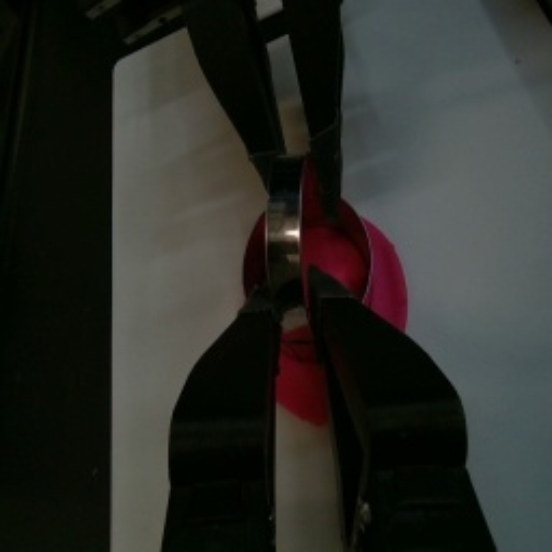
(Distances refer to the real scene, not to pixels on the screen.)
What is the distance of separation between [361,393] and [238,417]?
2.8 cm

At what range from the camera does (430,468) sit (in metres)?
0.07

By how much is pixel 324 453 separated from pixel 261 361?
95 millimetres

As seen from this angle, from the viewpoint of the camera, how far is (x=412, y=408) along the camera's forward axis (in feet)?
0.24

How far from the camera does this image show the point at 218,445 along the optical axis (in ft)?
0.23

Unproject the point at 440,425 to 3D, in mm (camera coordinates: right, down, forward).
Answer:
(35, 24, 71)

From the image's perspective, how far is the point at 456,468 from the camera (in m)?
0.07

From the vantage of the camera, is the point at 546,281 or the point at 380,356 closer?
the point at 380,356

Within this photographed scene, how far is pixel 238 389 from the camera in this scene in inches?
3.18

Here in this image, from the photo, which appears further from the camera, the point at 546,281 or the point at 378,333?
the point at 546,281

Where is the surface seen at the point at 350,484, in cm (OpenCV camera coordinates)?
(2.3, 4.7, 10.2)

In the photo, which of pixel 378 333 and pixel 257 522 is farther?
pixel 378 333

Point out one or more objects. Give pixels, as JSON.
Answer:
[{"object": "cutter", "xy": [277, 233]}, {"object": "dough", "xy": [391, 281]}]

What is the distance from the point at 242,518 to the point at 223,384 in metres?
0.02

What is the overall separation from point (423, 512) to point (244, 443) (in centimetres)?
3.7

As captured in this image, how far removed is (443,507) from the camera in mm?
65

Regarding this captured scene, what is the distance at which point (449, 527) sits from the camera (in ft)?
0.21

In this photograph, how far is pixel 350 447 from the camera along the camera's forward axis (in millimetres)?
107
